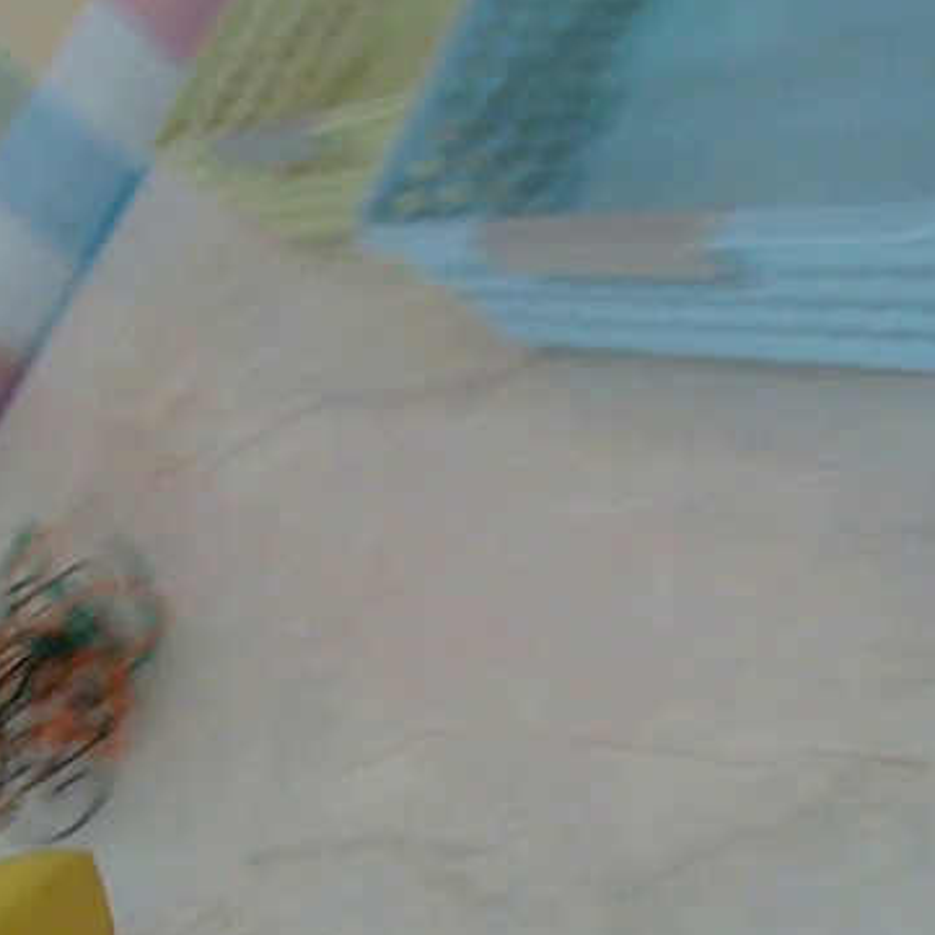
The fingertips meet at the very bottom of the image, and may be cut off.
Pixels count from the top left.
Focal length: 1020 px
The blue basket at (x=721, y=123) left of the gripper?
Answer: No
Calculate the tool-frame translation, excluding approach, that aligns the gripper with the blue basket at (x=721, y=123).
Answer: 7.3 centimeters to the right / 3.7 centimeters up
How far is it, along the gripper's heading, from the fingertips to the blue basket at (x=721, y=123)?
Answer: 33.7 centimeters
